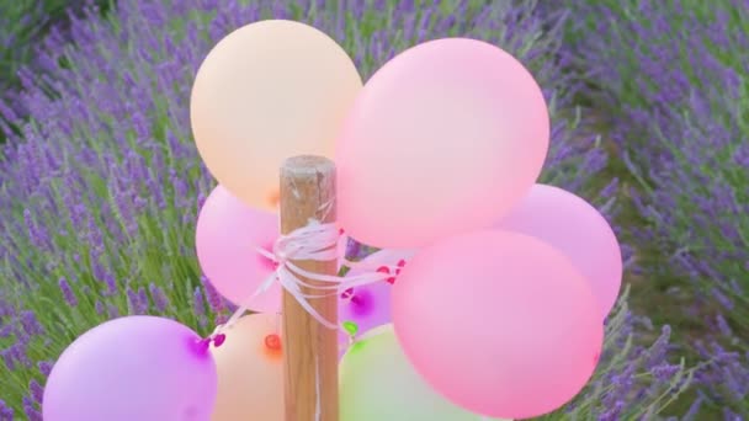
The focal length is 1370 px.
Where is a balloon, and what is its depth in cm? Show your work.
Location: (439, 144)
Opposite edges: (345, 228), (525, 70)
Size in pixels = √((525 − 345)² + (228 − 70)²) = 240 px
Actual size ≈ 25.8 cm
Depth = focal length × actual size ÷ size in pixels = 1370 × 25.8 ÷ 240 = 147.3 cm
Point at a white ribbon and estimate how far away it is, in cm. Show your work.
Location: (292, 272)
Opposite edges: (213, 331), (396, 267)
Size in pixels = √((396 − 213)² + (331 − 267)²) = 194 px
Actual size ≈ 21.4 cm
Depth = focal length × actual size ÷ size in pixels = 1370 × 21.4 ÷ 194 = 151.1 cm
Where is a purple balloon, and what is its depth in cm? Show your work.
Location: (572, 236)
Opposite edges: (527, 195), (621, 283)
Size in pixels = √((621 − 527)² + (283 − 195)²) = 129 px
Actual size ≈ 15.4 cm
Depth = focal length × actual size ÷ size in pixels = 1370 × 15.4 ÷ 129 = 163.6 cm
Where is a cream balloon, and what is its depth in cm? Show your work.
Location: (269, 104)
Opposite edges: (217, 177), (320, 32)
Size in pixels = √((320 − 217)² + (177 − 32)²) = 178 px
Actual size ≈ 20.4 cm
Depth = focal length × actual size ÷ size in pixels = 1370 × 20.4 ÷ 178 = 157.0 cm
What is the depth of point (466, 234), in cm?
149.4
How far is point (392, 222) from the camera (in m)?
1.489
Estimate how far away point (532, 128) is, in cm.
150.6
